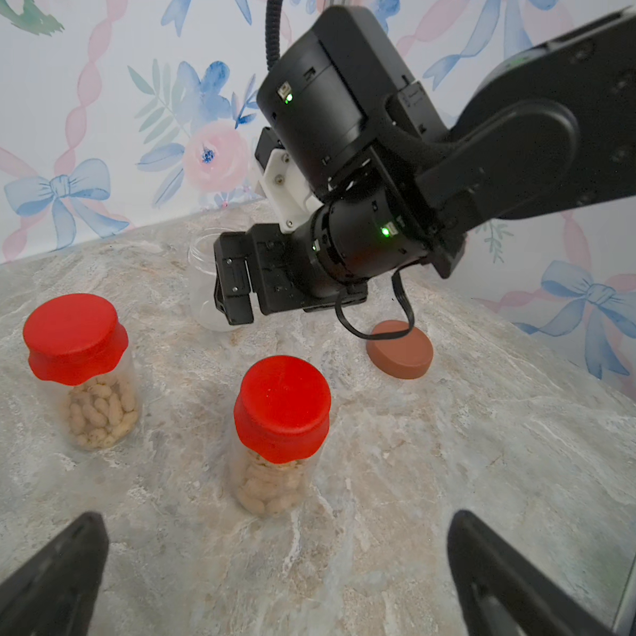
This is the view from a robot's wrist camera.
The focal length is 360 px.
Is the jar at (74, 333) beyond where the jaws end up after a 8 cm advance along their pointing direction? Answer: Yes.
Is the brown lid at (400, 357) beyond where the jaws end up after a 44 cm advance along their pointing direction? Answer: No.
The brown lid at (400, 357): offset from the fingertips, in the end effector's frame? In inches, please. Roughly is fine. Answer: Right 6 in, down 6 in, forward 12 in.
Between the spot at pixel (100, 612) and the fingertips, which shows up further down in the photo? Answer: The spot at pixel (100, 612).
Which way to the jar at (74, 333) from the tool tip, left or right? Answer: Left.
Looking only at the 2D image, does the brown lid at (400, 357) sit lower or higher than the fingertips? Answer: Higher.
